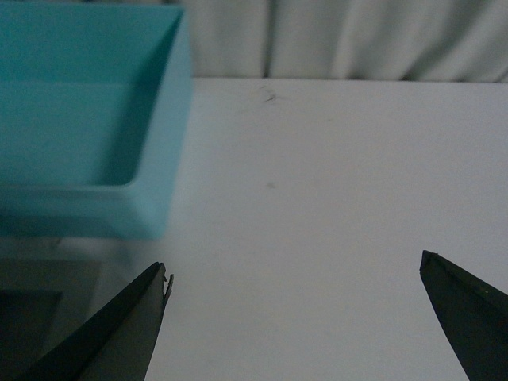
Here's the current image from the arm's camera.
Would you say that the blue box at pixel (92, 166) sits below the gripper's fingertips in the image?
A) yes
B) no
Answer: B
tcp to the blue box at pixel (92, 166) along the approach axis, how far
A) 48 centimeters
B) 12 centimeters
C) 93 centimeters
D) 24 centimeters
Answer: D
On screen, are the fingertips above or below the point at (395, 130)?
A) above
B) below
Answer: B
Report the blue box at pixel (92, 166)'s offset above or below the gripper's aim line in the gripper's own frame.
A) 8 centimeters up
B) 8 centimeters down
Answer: B
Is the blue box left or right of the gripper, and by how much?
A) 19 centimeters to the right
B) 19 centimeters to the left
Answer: B
